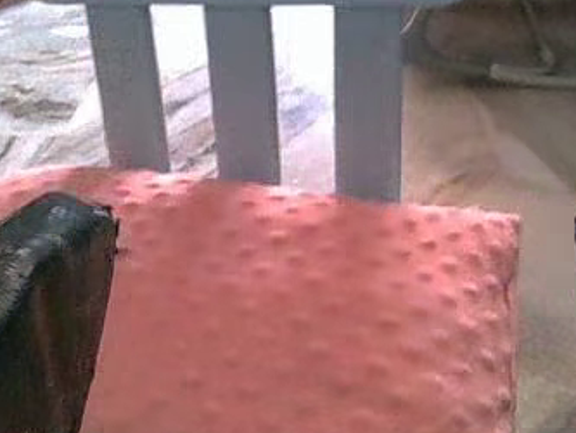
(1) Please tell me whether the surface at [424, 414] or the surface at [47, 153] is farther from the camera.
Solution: The surface at [47, 153]
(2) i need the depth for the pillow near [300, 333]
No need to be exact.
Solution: 36 cm
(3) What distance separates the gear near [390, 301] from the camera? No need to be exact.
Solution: Not found
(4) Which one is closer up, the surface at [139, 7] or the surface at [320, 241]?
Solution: The surface at [320, 241]
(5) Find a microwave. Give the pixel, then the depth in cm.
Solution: No microwave in this image
